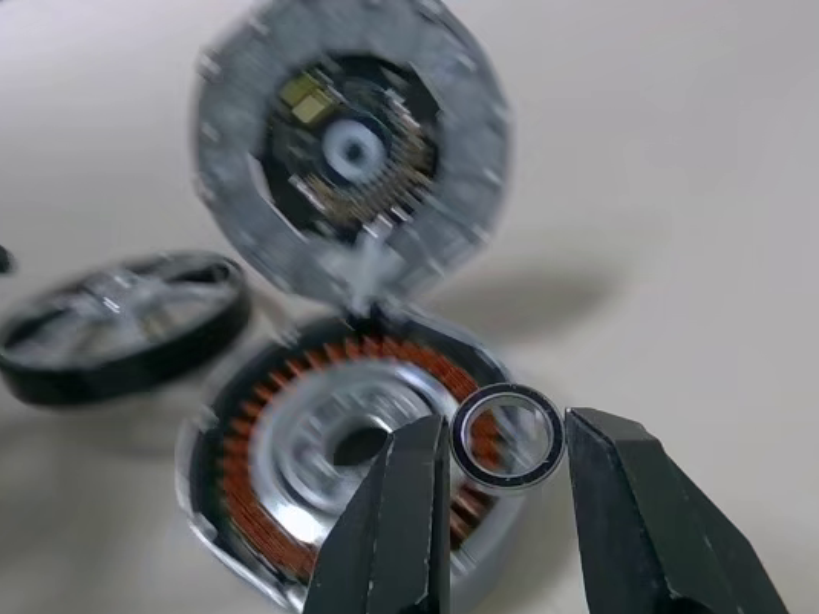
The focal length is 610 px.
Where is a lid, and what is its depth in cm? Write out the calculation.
Pixel: (354, 121)
Edges: (196, 156), (507, 156)
Size in pixels = 507 - 196 = 311 px
True size ≈ 8.9 cm
Distance from the camera = focal length × true size / size in pixels = 610 × 8.9 / 311 = 17.5 cm
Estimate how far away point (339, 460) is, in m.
0.16
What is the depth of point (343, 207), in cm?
18.0
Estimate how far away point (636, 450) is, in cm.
8.3
